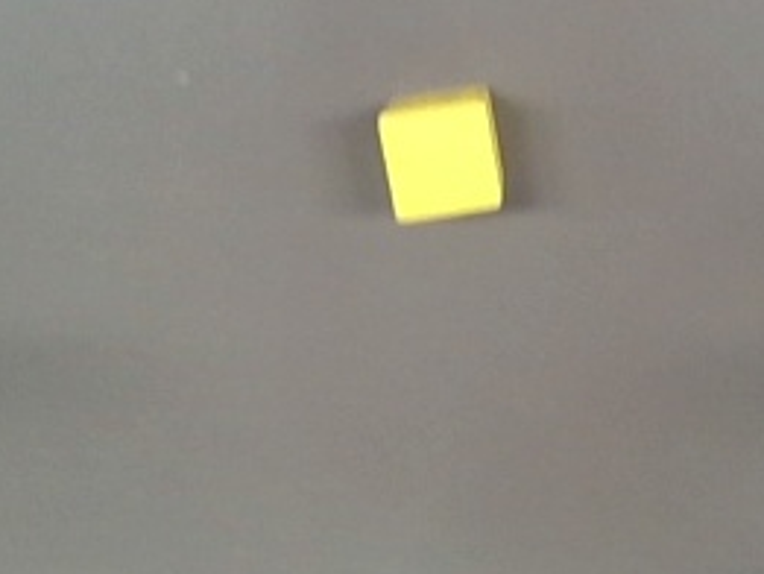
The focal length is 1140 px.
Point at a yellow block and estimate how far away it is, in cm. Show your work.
Pixel: (434, 133)
Opposite edges: (431, 92), (451, 219)
Size in pixels = √((451 - 431)² + (219 - 92)²) = 129 px
Physical size ≈ 5.9 cm
Distance = focal length · physical size / size in pixels = 1140 · 5.9 / 129 = 52.1 cm
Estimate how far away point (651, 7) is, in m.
0.54
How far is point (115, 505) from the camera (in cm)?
62.7
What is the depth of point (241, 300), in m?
0.59
